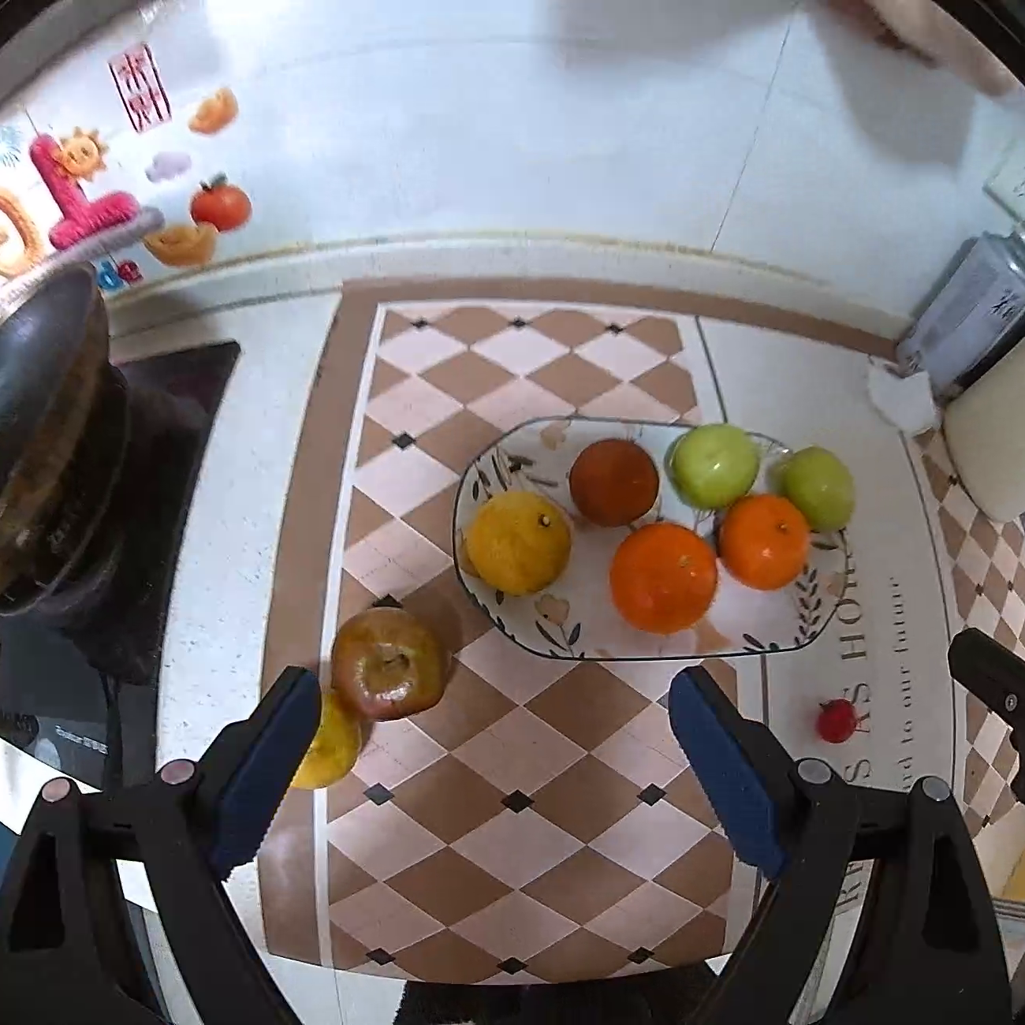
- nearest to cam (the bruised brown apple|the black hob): the bruised brown apple
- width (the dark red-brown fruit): 5 centimetres
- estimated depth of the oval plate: 28 centimetres
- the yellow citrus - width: 6 centimetres
